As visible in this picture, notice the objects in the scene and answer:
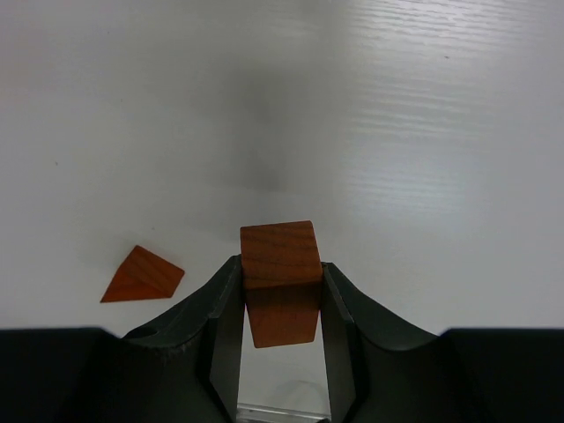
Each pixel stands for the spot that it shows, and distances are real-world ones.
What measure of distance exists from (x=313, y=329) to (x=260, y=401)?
24.5 cm

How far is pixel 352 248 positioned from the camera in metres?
0.25

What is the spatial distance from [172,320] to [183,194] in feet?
0.54

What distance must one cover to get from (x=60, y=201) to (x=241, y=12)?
18.3 cm

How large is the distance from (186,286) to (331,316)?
0.651 ft

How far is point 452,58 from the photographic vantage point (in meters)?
0.18

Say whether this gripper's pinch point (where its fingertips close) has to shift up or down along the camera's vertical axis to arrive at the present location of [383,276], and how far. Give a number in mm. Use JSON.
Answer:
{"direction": "down", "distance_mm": 23}

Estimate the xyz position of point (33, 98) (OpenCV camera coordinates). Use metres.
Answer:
(-0.156, -0.072, 0.210)

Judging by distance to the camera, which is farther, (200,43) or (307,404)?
(307,404)

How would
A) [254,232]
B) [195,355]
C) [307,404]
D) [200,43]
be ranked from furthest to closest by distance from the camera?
[307,404] > [200,43] > [254,232] > [195,355]

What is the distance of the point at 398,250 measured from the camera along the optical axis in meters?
0.24

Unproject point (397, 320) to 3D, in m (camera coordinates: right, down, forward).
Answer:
(0.026, 0.024, 0.081)

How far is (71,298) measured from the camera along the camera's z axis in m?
0.30

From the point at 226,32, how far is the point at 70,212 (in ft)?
0.57

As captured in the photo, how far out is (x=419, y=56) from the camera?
0.18 meters

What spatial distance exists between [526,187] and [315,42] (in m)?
0.15

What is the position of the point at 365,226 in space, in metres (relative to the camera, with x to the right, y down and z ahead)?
(0.052, 0.008, 0.235)

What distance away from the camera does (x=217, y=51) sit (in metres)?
0.19

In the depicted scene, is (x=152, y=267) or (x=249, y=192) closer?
(x=249, y=192)

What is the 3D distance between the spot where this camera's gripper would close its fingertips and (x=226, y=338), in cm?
5.7

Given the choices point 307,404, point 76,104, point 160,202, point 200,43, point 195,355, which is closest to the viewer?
point 195,355

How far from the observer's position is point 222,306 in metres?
0.09

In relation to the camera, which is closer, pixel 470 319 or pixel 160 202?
pixel 160 202

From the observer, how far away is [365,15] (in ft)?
0.57

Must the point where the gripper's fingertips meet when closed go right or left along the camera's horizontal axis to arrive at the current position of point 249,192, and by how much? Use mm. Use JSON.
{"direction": "left", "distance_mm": 23}

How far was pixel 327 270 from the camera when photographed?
0.12 m

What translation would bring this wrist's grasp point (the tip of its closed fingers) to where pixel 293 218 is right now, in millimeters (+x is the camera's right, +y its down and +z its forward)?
(7, -20, 88)
